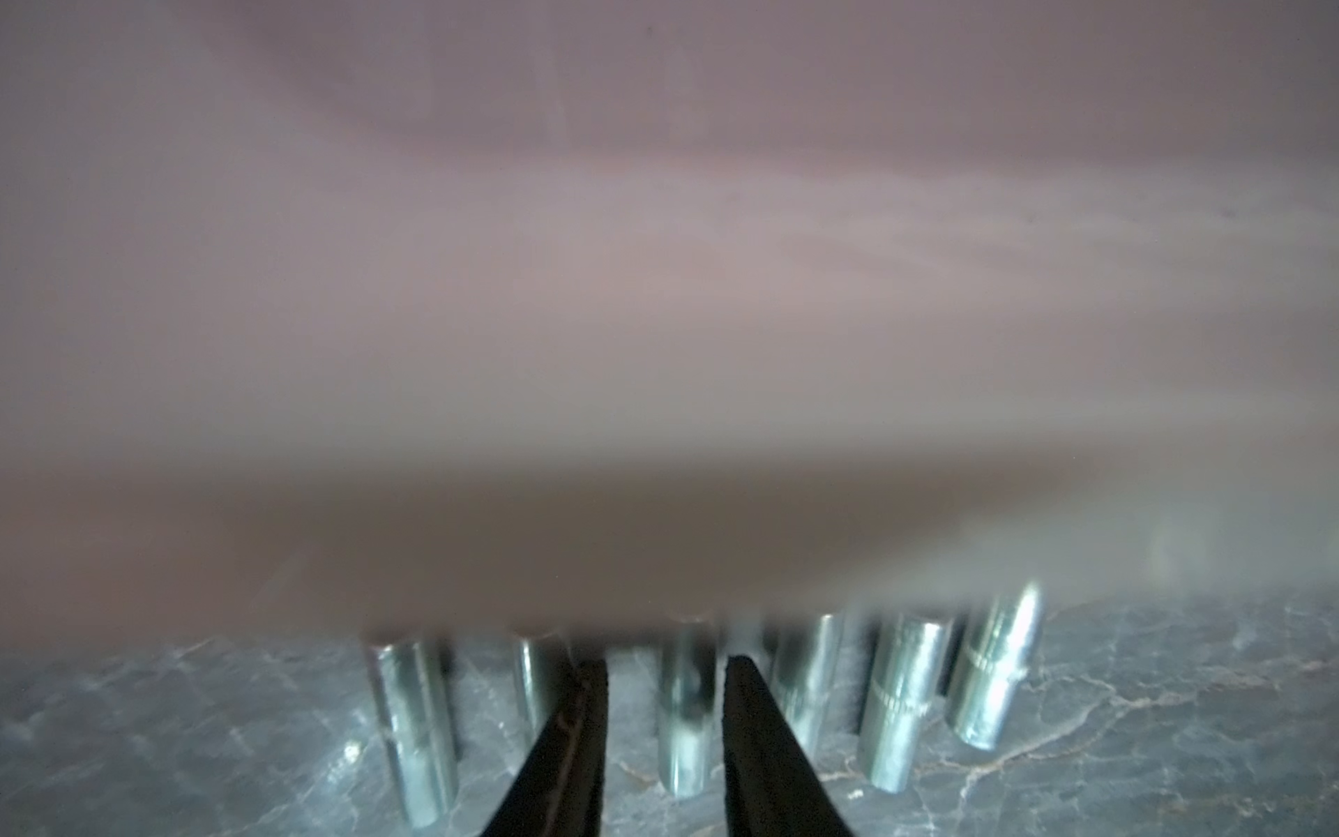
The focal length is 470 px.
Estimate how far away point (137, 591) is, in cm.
8.8
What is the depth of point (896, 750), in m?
0.103
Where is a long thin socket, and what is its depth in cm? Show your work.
Location: (992, 660)
Endpoints: (964, 742), (1016, 594)
Apparent size = √((1016 - 964)² + (742 - 594)²) = 157 px
Physical size ≈ 3.5 cm
Depth = focal length × physical size / apparent size = 470 × 3.5 / 157 = 10.5 cm
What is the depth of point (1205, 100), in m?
0.068
